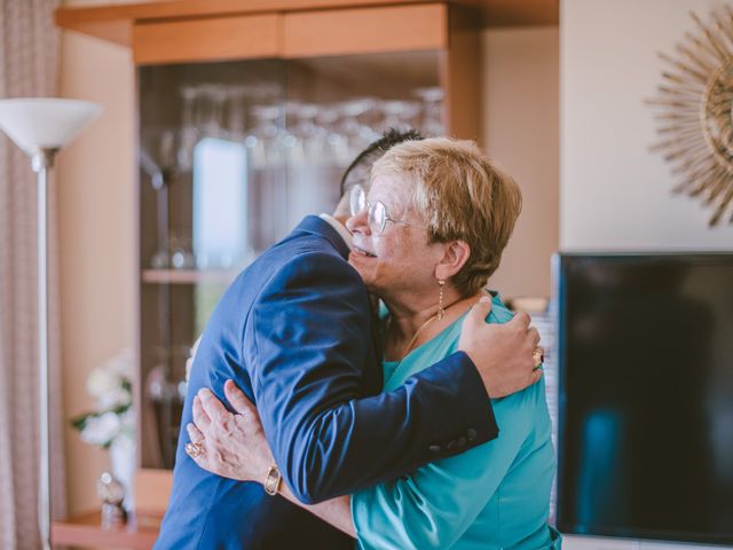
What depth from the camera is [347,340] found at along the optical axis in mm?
1251

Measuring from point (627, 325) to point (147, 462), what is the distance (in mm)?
1528

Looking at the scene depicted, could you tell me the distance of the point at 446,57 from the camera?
2.64m

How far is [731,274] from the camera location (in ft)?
7.42

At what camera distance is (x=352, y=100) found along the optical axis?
2.85 meters

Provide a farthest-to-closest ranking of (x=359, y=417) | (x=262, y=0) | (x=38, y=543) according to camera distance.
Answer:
(x=38, y=543), (x=262, y=0), (x=359, y=417)

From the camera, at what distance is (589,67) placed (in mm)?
2543

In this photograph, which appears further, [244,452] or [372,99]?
[372,99]

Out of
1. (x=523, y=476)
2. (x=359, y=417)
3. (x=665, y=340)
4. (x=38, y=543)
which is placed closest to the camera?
(x=359, y=417)

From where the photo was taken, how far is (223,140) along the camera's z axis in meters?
2.95

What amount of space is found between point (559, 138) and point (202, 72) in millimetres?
1149

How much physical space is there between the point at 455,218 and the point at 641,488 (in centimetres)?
122

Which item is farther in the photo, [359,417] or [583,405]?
[583,405]

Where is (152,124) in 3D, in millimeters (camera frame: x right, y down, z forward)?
(-654, -461, 2902)

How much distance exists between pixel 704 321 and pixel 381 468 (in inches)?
52.2

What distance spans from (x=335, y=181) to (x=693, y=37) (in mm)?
1073

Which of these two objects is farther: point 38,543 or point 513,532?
point 38,543

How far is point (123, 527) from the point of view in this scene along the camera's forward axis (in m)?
2.86

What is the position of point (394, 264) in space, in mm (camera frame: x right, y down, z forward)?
(44, -17, 1476)

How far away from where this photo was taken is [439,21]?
260cm

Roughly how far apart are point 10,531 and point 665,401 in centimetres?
217

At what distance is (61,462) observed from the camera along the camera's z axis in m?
3.47

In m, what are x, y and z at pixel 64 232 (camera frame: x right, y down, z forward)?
(-1.13, -0.16, 3.54)
